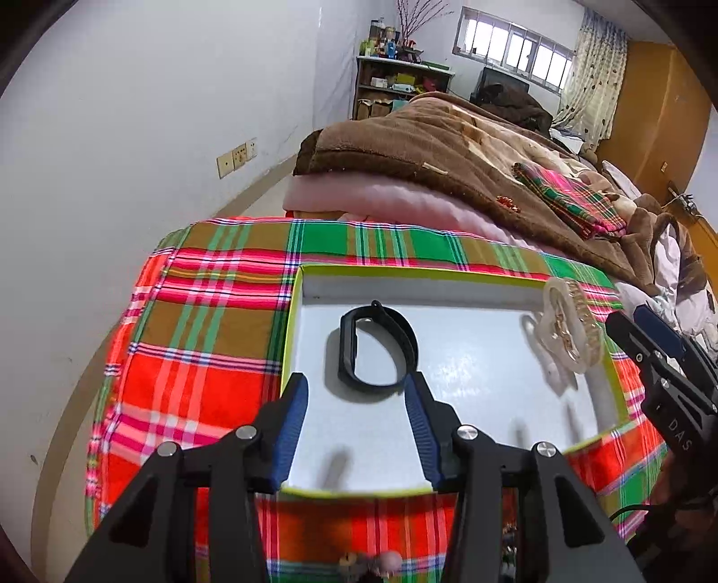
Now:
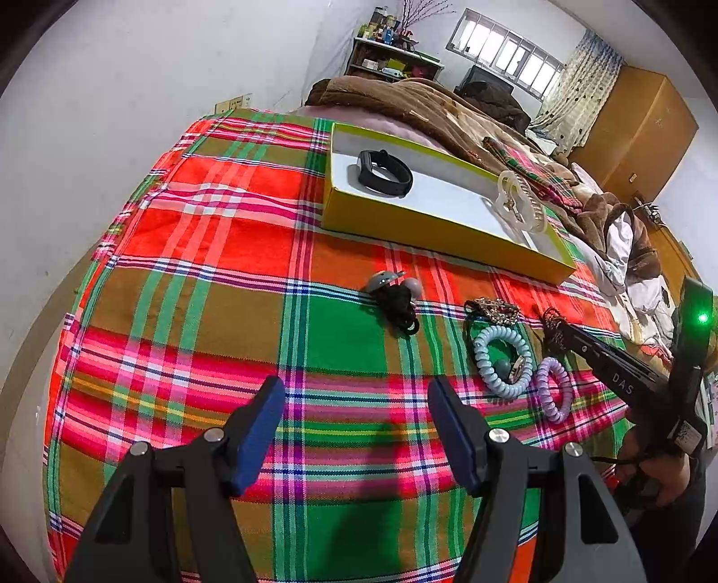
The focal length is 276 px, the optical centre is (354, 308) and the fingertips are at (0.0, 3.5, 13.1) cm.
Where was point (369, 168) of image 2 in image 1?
[350, 363]
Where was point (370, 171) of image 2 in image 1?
[353, 373]
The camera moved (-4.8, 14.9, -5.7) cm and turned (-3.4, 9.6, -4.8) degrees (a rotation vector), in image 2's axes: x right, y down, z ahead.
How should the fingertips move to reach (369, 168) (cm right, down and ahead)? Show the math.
In image 1: (350, 363)
Lens distortion: too large to triangulate
Depth: about 22.5 cm
Right of the camera: about 1.4 cm
Down from the camera: about -12.6 cm
From the fingertips = (right, down, depth) - fingertips = (1.4, -12.6, 22.5) - (0.0, 3.5, 13.1) = (1.4, -16.1, 9.4) cm
Is that point where the fingertips would close? no
